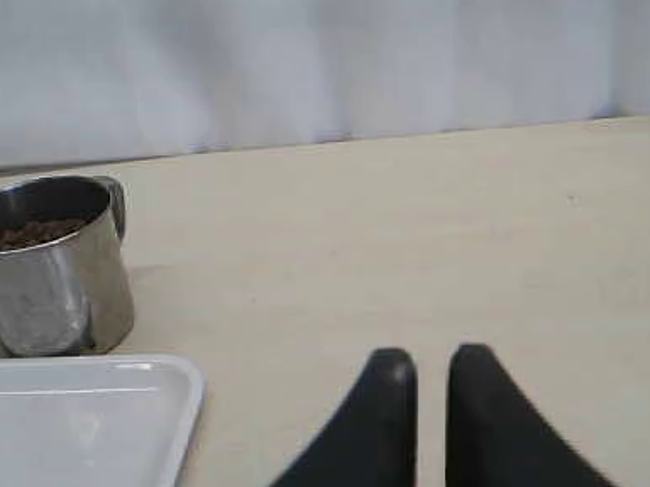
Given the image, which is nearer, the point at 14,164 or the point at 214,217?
the point at 214,217

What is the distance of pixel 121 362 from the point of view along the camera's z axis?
1.503ft

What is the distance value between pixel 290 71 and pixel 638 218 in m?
0.30

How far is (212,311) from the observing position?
1.691 ft

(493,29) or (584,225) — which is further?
(493,29)

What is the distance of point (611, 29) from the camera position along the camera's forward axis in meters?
0.69

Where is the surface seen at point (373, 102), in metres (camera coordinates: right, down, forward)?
(0.041, -0.122, 0.712)

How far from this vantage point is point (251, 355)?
473mm

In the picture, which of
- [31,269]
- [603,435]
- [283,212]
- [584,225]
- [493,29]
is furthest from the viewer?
[493,29]

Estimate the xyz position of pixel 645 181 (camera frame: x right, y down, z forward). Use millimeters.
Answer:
(245, -47, 618)

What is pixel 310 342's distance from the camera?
0.48m

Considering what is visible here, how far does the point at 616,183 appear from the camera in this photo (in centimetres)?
62.0

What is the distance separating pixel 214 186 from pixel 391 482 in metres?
0.60

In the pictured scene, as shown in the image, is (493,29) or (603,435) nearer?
(603,435)

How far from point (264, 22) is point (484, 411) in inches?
24.05

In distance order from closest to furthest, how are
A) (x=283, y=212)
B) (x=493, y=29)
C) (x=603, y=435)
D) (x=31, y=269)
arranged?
1. (x=603, y=435)
2. (x=31, y=269)
3. (x=283, y=212)
4. (x=493, y=29)

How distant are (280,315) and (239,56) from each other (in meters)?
0.27

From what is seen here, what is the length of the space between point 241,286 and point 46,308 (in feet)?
0.41

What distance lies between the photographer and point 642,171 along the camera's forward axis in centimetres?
63.3

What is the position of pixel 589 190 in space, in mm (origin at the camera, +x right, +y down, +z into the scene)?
(200, -40, 615)

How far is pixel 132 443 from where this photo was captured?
1.378ft

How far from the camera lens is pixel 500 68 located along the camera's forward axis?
703 millimetres

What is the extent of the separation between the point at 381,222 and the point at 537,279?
130mm
